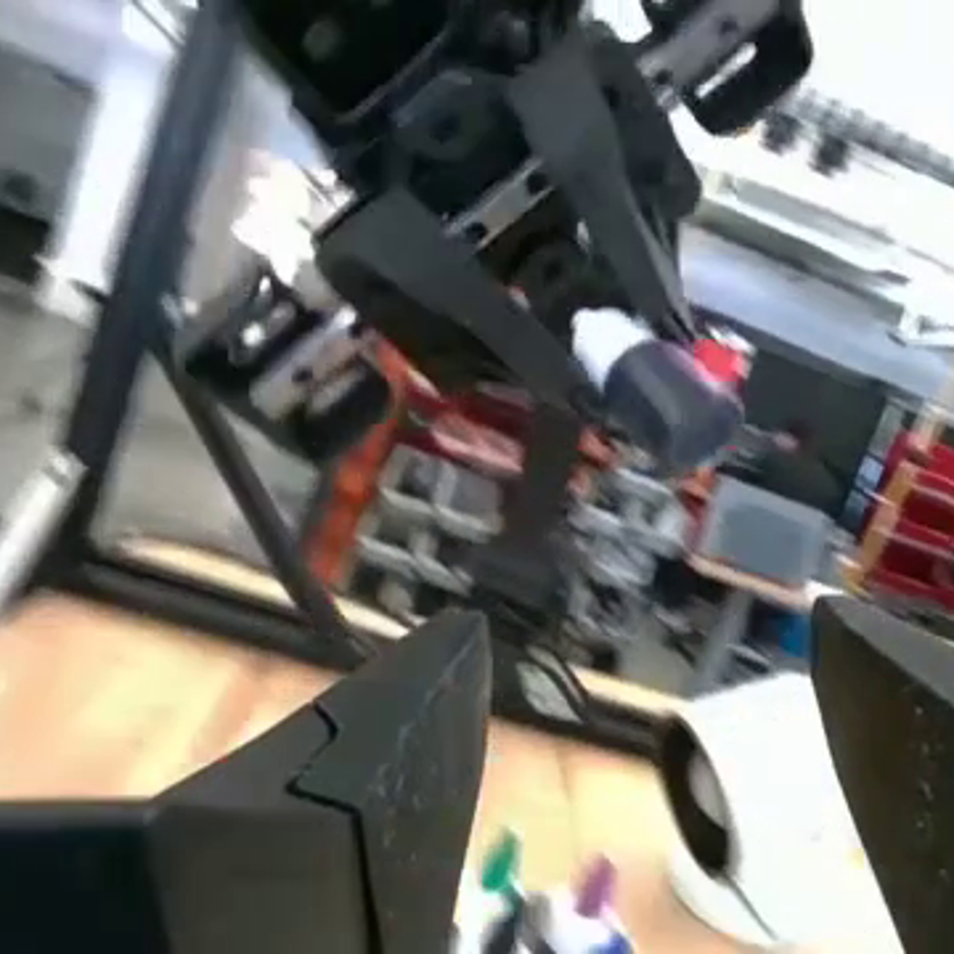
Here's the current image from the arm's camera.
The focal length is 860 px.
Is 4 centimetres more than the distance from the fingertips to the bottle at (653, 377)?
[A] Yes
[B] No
B
